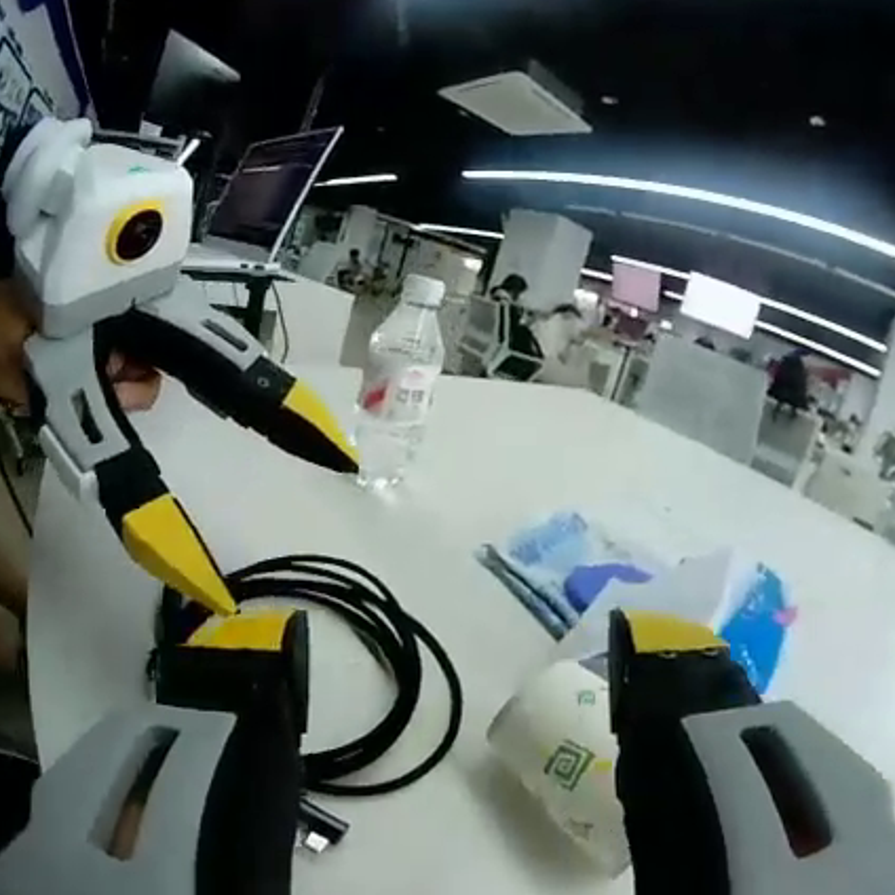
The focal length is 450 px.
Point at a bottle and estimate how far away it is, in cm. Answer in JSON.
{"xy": [402, 366], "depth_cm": 33.3}
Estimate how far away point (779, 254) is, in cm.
371.4
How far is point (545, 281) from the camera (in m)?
4.575
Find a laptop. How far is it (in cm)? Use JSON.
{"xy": [248, 226], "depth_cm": 66.2}
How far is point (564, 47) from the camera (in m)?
2.226
